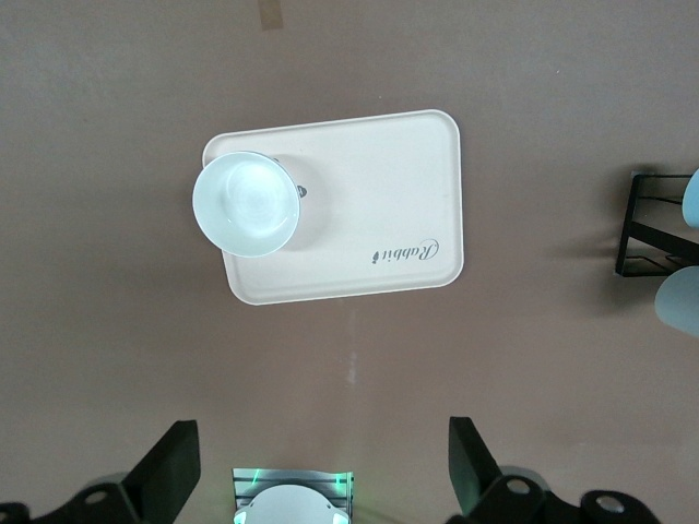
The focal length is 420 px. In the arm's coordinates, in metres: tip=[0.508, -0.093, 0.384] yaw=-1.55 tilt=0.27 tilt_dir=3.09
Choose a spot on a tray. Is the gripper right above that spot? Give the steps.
Tray: at (379, 229)
Going straight down, the gripper lands at: (350, 207)
Gap right in the picture ≈ 0.036 m
Gap up in the picture ≈ -0.029 m
Picture right, in the arm's axes = (cos(yaw), sin(yaw)) = (cos(-1.55), sin(-1.55)) = (0.021, -1.000)
Picture up, in the arm's axes = (-sin(yaw), cos(yaw)) = (1.000, 0.021)
Move = gap right × picture right + gap up × picture up = 0.036 × (0.021, -1.000) + (-0.029) × (1.000, 0.021) = (-0.028, -0.037) m
Target = tip + move = (0.508, -0.093) + (-0.028, -0.037) = (0.480, -0.130) m
Length of the move = √((-0.028)² + (-0.037)²) = 0.046 m
Lined up (within 0.02 m)? 0.046 ≥ 0.02, so no
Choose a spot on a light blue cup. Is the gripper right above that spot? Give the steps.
Light blue cup: at (246, 201)
Going straight down, the gripper lands at: (350, 207)
Gap right in the picture ≈ -0.126 m
Gap up in the picture ≈ 0.014 m
Picture right, in the arm's axes = (cos(yaw), sin(yaw)) = (cos(-1.55), sin(-1.55)) = (0.021, -1.000)
Picture up, in the arm's axes = (-sin(yaw), cos(yaw)) = (1.000, 0.021)
Move = gap right × picture right + gap up × picture up = -0.126 × (0.021, -1.000) + 0.014 × (1.000, 0.021) = (0.011, 0.126) m
Target = tip + move = (0.508, -0.093) + (0.011, 0.126) = (0.519, 0.033) m
Length of the move = √(0.011² + 0.126²) = 0.126 m
Lined up (within 0.02 m)? 0.126 ≥ 0.02, so no
